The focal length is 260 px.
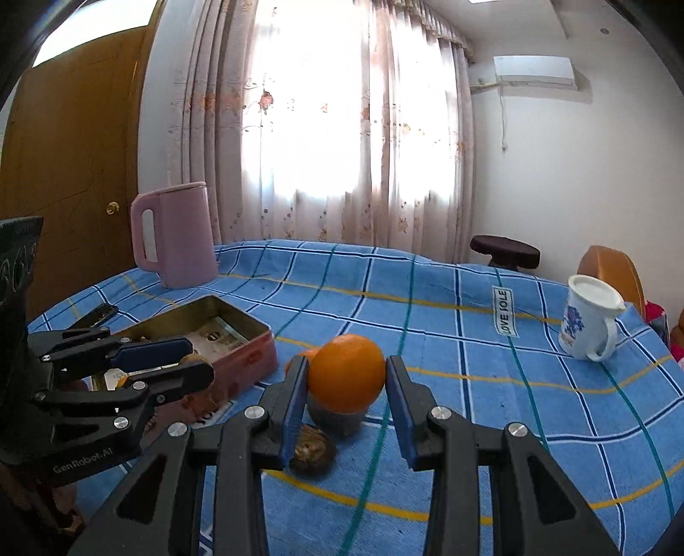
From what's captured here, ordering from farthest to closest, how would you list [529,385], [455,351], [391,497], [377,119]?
[377,119]
[455,351]
[529,385]
[391,497]

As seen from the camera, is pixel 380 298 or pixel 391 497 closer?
pixel 391 497

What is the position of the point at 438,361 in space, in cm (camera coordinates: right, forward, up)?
(10.6, 27.7, -7.6)

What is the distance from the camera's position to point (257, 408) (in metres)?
0.078

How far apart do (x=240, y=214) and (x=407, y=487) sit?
1161 mm

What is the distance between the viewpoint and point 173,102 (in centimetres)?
67.2

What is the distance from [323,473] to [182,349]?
13.2 cm

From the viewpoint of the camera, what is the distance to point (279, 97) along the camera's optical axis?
3.130 ft

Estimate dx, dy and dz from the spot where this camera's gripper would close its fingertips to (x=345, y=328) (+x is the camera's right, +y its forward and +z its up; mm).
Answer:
(-1, 215, -8)

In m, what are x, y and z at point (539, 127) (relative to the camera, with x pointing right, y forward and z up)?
(1.728, 1.477, 1.481)

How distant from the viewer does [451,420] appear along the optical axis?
0.071 metres

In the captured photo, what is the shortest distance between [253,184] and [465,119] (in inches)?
78.44

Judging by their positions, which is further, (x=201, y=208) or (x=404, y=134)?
(x=404, y=134)

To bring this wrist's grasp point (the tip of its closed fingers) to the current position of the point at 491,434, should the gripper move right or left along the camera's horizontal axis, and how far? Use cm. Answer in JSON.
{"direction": "right", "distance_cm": 4.7}

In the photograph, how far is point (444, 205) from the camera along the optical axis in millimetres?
1960

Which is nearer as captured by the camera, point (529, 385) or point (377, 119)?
point (529, 385)

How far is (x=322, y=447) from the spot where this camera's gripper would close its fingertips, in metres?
0.077

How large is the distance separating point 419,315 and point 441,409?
1.004 ft

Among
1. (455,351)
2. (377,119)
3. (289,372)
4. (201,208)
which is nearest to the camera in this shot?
(289,372)

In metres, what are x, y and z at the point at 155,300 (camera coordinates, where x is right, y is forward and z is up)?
(-0.364, 0.409, -0.011)

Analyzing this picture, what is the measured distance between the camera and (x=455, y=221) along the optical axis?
2.079 m

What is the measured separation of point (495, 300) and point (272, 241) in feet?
1.515

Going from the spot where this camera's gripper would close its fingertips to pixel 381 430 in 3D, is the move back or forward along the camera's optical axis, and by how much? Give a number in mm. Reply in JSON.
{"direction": "forward", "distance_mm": 68}

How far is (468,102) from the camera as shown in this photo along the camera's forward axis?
172.1cm

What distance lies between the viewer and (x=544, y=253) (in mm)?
1819

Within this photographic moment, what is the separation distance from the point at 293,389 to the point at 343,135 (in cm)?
144.8

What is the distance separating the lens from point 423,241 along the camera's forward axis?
203.9 centimetres
